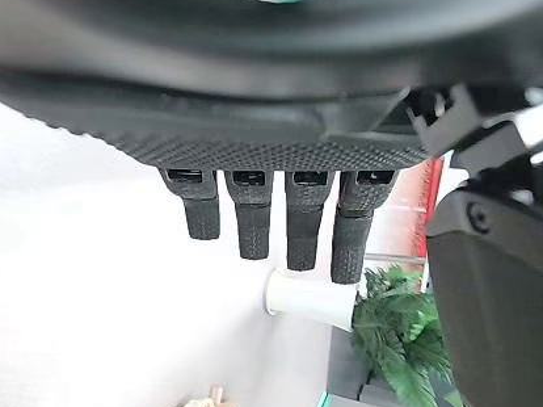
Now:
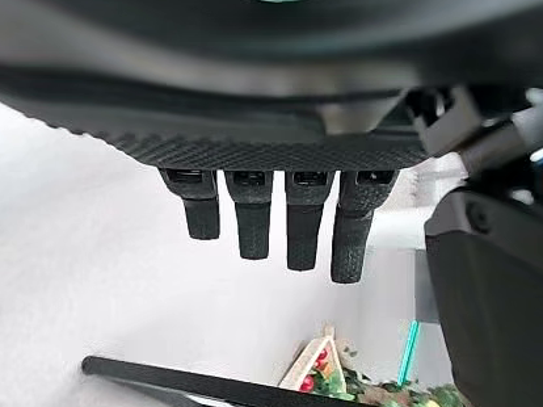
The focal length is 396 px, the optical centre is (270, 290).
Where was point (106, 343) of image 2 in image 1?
out of view
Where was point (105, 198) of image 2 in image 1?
out of view
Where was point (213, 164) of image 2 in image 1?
on the gripper
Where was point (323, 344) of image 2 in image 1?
out of view
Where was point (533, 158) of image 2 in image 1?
on the gripper
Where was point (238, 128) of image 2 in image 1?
on the gripper
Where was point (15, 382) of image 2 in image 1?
out of view
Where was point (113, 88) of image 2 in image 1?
on the gripper
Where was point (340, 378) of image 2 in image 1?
out of view
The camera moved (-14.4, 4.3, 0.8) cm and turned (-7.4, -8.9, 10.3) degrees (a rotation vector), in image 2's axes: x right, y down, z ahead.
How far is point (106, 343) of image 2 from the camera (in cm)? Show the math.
Match in image 1: out of view, so can't triangulate
Depth by eye ≈ 65.5 cm
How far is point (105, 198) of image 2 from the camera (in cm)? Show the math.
Match in image 1: out of view, so can't triangulate
Depth by eye ≈ 64.3 cm
